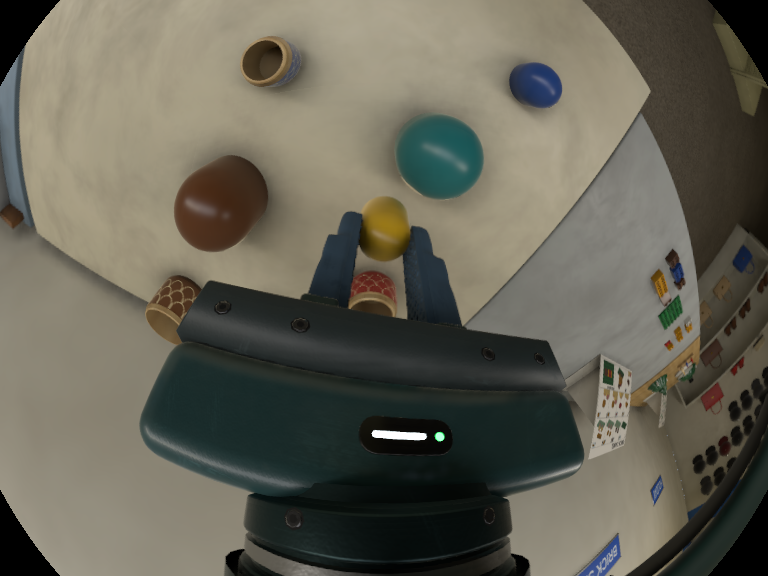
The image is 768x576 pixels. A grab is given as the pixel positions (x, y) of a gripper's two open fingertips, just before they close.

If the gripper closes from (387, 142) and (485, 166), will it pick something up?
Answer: Yes

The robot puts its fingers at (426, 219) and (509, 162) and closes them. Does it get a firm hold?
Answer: No

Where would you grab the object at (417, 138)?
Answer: [[396, 189], [482, 122]]

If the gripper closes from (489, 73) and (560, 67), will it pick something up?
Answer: Yes

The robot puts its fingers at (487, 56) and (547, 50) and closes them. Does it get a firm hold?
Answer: No

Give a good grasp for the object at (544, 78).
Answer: [[525, 51], [533, 118]]

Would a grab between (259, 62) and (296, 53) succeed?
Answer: No

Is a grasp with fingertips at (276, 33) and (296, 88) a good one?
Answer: Yes

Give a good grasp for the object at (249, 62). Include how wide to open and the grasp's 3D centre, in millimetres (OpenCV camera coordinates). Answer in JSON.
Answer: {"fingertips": [[265, 98], [292, 30]], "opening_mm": 66, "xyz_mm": [-87, -185, 147]}

